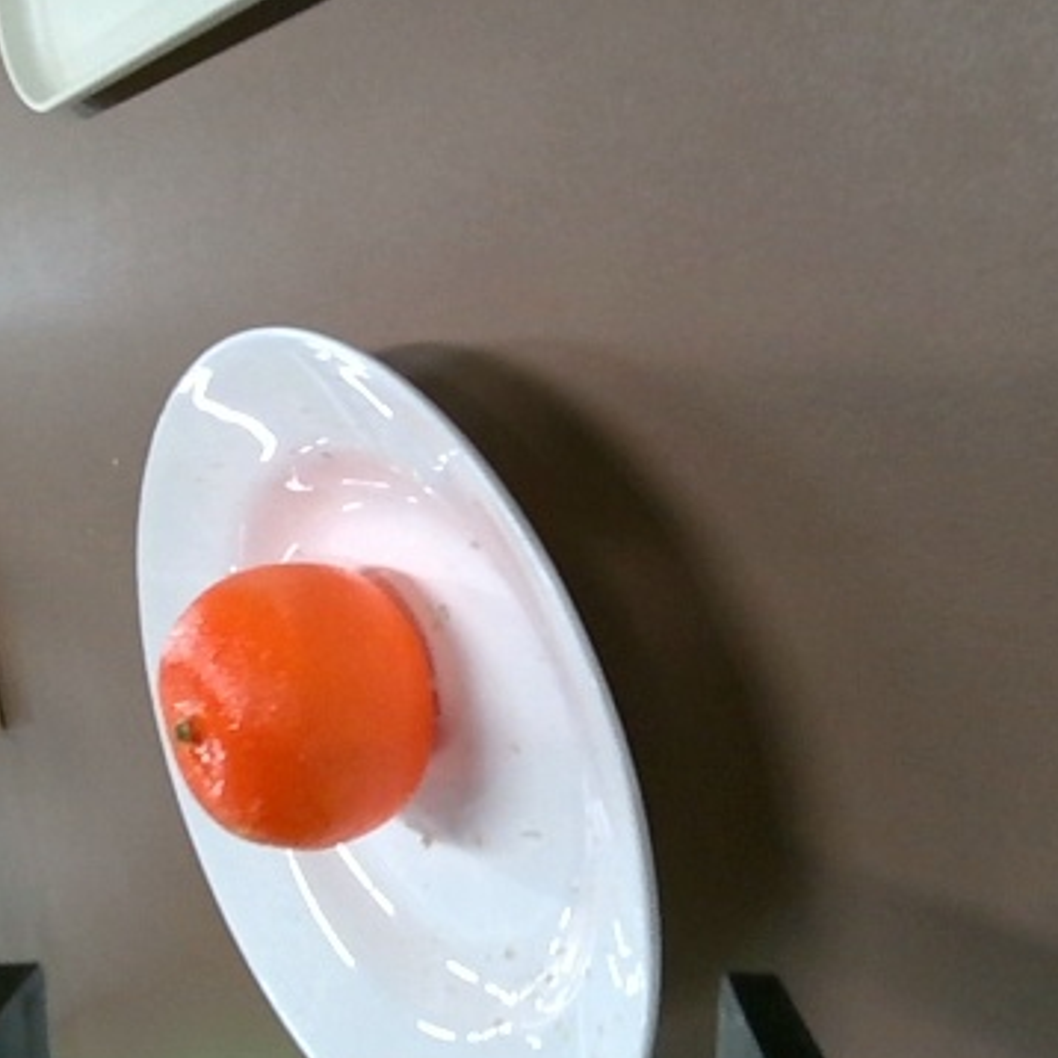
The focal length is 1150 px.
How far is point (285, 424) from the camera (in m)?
0.291
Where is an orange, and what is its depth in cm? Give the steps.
Location: (294, 666)
Edge pixels: (297, 565), (297, 846)
Apparent span = 846 − 565 = 281 px
Physical span ≈ 6.9 cm
Distance from the camera = focal length × physical span ÷ apparent span = 1150 × 6.9 ÷ 281 = 28.2 cm
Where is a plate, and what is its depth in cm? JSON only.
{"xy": [456, 961], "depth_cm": 31.9}
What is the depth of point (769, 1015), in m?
0.134
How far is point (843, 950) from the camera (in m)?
0.223
